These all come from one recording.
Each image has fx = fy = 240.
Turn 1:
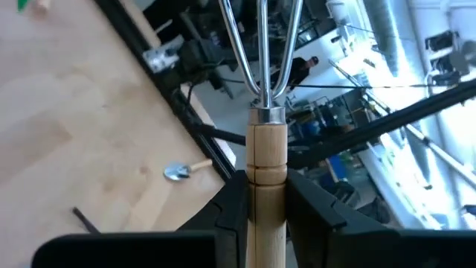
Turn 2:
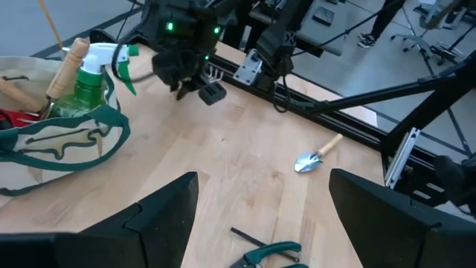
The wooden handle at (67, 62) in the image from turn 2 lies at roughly 11.2 in from the camera.
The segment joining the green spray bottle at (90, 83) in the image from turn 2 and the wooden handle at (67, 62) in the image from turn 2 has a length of 1.5 in.
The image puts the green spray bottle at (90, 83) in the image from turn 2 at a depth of 12.5 in.
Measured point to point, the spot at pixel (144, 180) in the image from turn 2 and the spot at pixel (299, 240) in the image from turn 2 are 11.3 in apart.
